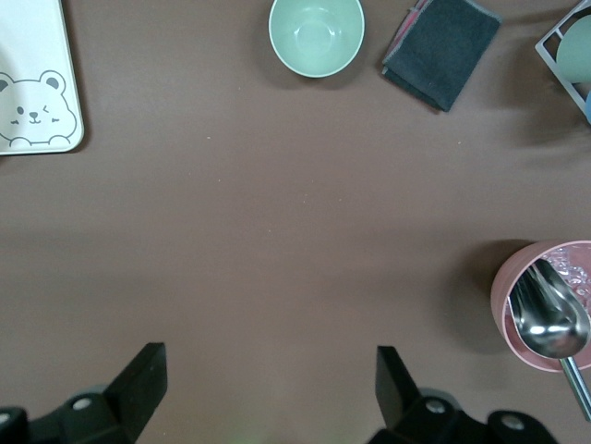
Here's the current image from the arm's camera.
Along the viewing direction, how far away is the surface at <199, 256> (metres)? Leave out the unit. 0.561
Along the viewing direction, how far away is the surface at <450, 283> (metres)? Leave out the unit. 0.578
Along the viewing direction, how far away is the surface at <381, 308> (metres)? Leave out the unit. 0.585
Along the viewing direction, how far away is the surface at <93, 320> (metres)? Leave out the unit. 0.582
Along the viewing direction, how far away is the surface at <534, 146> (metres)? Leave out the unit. 0.533
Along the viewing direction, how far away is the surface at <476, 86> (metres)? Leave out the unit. 0.514
